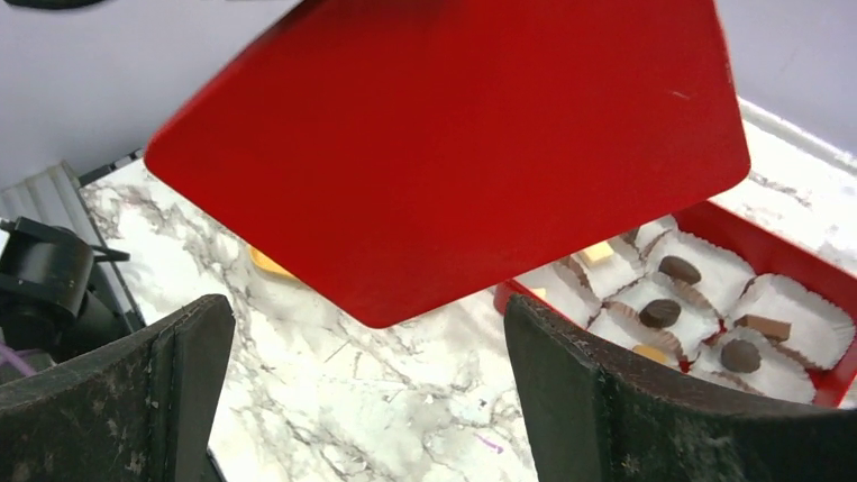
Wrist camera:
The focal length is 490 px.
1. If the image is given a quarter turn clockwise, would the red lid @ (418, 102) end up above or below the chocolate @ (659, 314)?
above
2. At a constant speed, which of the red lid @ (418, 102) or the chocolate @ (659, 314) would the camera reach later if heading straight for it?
the chocolate
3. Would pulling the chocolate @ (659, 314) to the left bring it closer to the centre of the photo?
yes
